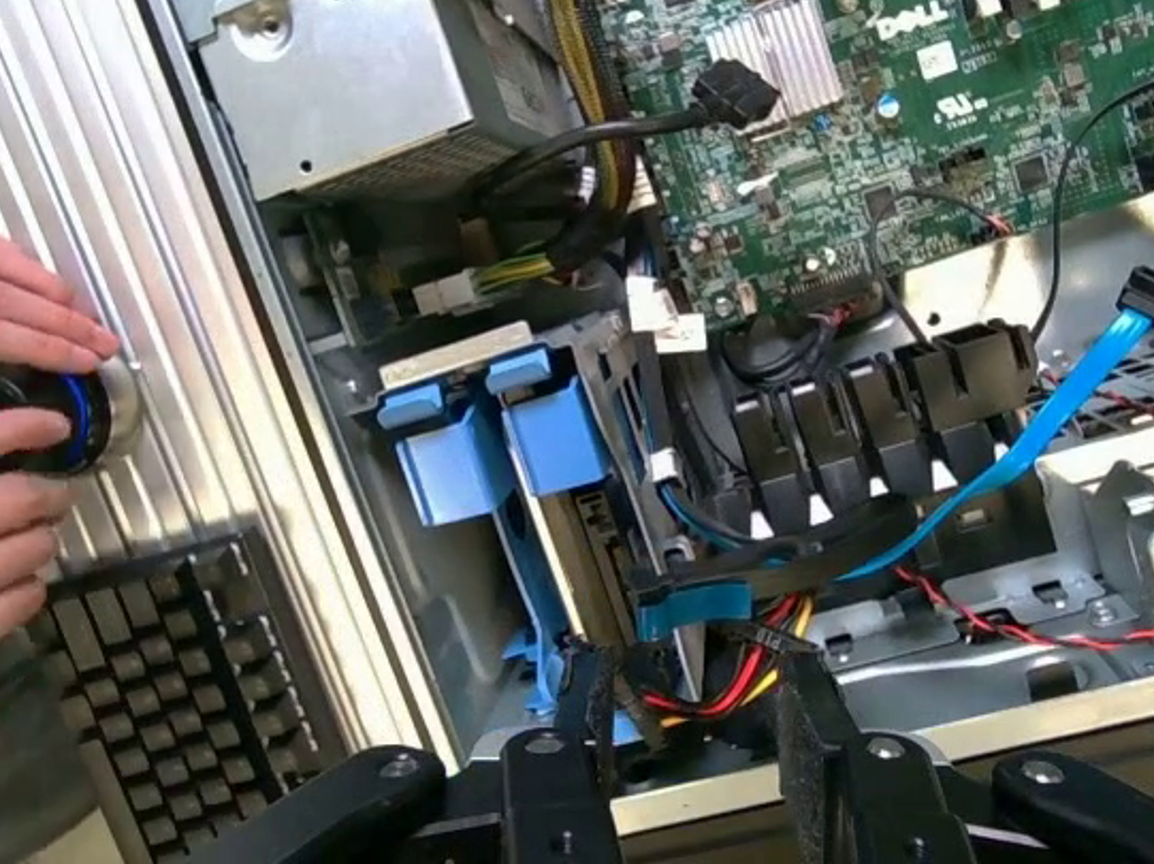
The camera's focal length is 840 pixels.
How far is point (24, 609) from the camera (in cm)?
35.8
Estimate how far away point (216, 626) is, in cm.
40.1
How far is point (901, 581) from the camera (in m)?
0.278
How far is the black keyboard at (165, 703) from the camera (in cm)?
42.9
